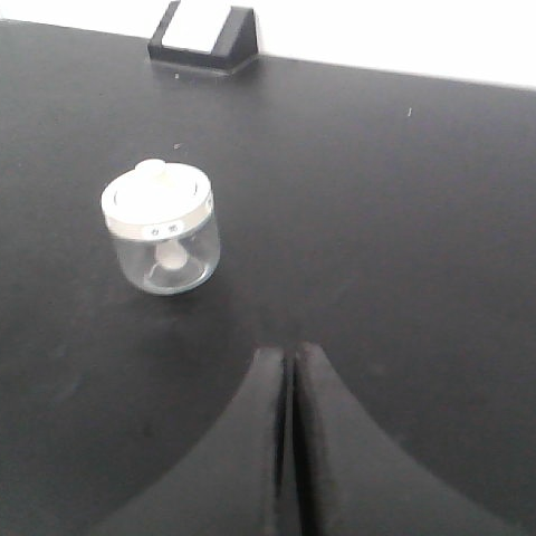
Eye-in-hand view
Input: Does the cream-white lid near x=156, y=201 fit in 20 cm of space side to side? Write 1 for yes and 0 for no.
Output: 1
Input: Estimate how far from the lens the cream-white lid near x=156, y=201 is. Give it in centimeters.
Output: Maybe 39.9 cm.
